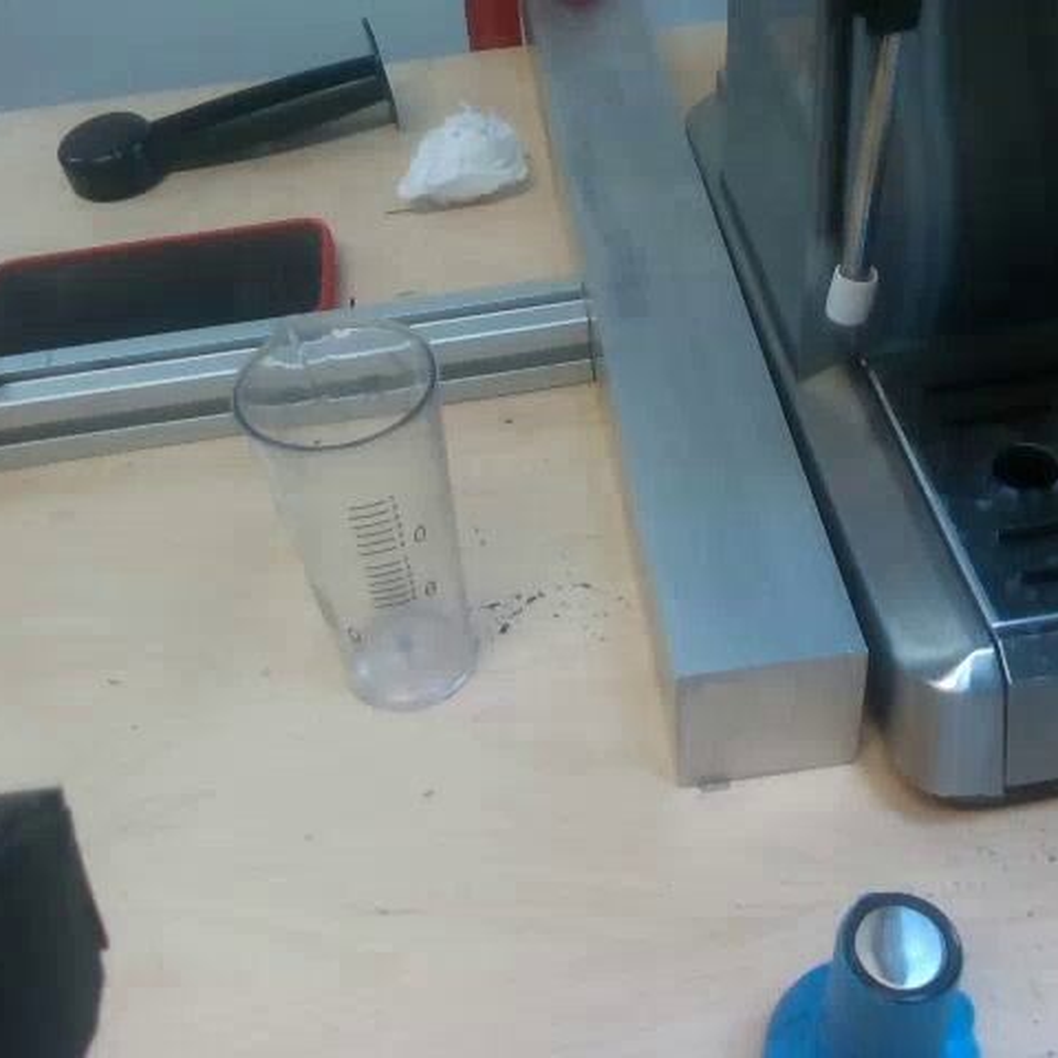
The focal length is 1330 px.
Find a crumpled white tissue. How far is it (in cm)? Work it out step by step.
Position in the image: (463, 159)
Edges: (407, 164), (523, 147)
Size in the image = sqrt((523 - 407)^2 + (164 - 147)^2) = 117 px
Physical size: about 5.2 cm
Distance from the camera = focal length * physical size / size in the image = 1330 * 5.2 / 117 = 59.1 cm
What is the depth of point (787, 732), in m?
0.366
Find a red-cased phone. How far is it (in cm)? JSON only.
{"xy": [144, 287], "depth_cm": 54.6}
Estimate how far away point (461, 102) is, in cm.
66.2
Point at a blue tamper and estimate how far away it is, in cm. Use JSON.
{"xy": [884, 992], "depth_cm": 27.3}
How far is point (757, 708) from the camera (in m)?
0.357
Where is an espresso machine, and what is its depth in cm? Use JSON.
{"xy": [1037, 441], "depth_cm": 38.6}
